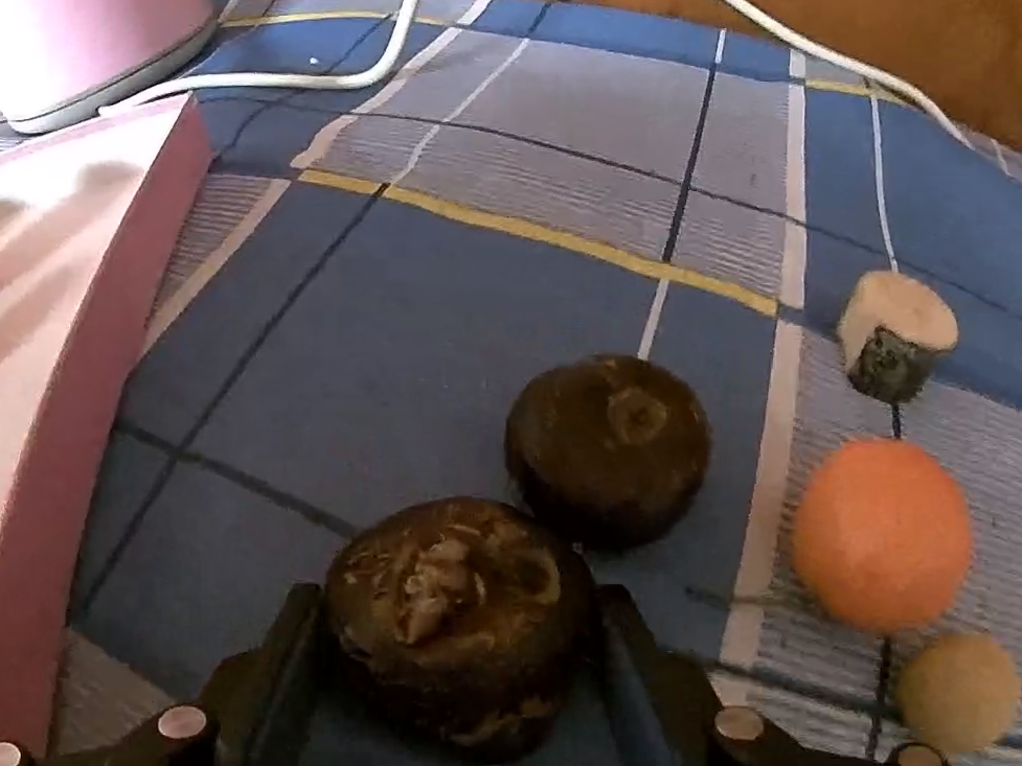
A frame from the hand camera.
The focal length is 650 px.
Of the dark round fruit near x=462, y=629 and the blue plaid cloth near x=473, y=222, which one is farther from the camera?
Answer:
the blue plaid cloth
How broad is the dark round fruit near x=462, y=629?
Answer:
4.7 centimeters
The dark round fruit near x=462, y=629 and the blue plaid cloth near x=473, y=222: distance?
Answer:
13.7 centimeters
